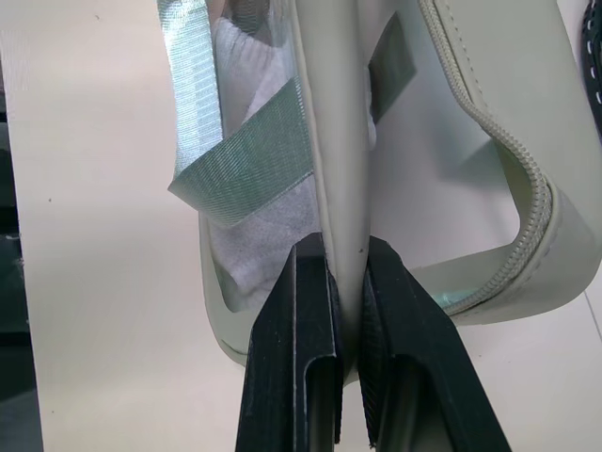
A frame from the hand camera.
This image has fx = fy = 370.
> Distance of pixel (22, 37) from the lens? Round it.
About 22 cm from the camera.
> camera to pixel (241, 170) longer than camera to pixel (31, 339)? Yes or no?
no
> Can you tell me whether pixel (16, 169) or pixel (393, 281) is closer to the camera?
Going with pixel (393, 281).
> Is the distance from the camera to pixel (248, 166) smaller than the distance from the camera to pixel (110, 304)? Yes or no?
yes
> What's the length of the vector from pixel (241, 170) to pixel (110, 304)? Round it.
Around 13 cm, point to point.
